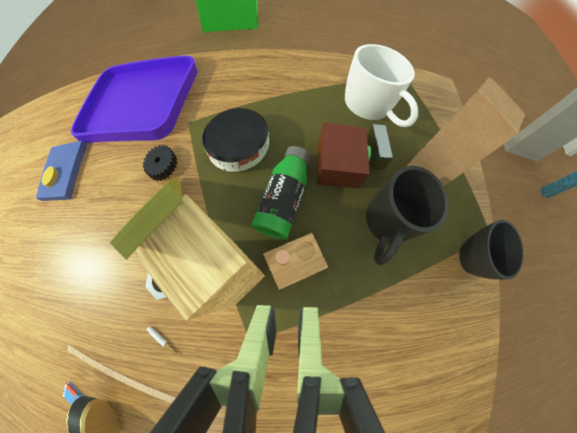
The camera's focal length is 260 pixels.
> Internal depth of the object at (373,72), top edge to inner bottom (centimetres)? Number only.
8.4
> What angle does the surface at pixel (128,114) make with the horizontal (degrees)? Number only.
0
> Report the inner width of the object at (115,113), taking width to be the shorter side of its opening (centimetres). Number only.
15.4
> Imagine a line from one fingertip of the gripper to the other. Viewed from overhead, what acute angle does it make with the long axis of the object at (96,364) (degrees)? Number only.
9
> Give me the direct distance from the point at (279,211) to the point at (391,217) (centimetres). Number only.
11.6
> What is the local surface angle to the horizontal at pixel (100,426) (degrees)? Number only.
90
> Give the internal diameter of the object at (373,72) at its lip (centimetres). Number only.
7.8
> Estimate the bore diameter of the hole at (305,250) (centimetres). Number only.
2.2
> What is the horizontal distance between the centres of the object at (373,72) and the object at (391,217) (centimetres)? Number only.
19.4
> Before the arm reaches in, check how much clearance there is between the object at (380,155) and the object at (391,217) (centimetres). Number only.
3.4
